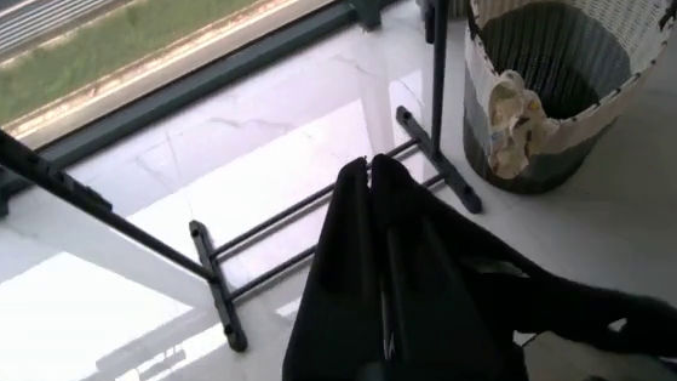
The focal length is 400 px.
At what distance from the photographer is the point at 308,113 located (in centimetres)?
130.5

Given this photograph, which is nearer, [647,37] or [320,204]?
[647,37]

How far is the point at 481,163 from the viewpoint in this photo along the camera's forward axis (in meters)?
1.017

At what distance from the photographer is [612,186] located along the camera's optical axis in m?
1.026

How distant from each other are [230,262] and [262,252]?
0.092 meters

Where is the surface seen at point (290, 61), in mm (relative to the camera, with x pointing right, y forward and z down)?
(-177, 1430, -473)

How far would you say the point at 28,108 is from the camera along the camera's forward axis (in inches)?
47.78

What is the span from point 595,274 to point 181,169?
120.1 cm

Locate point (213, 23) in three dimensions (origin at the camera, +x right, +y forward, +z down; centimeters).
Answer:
(-41.6, 129.2, -55.6)

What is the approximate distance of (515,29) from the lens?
1010mm

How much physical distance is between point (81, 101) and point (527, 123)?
1.328 metres

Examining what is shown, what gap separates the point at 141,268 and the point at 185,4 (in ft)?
2.667

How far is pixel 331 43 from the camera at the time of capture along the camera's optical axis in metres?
1.447

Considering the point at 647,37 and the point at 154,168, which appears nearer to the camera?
the point at 647,37

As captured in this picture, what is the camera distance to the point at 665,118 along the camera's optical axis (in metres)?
1.096

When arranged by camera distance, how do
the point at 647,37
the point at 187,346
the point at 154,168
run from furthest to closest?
the point at 154,168, the point at 187,346, the point at 647,37

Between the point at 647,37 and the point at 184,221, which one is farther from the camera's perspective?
the point at 184,221

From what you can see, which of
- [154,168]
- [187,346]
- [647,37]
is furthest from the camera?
[154,168]

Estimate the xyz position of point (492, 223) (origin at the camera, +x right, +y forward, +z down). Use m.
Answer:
(0.398, 1.022, 0.086)

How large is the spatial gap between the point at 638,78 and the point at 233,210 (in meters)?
0.995

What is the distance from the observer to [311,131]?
4.151 feet

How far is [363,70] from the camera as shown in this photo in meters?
1.360

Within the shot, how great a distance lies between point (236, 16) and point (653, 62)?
45.57 inches
